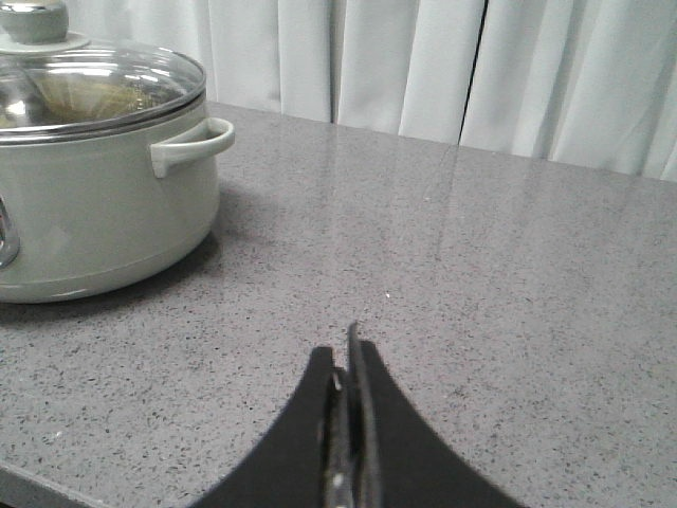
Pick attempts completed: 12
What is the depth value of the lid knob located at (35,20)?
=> It's roughly 37.0 centimetres from the lens.
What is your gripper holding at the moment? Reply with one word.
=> Nothing
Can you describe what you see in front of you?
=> A pale grey-green pot with a glass lid sits on a speckled grey surface, with a white pleated curtain or panel behind it and my dark gripper at the bottom.
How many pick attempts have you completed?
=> 12 attempts
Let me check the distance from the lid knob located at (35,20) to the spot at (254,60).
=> approx 46.5 centimetres
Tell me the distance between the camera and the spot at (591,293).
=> 45.5 centimetres.
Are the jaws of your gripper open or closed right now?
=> Closed
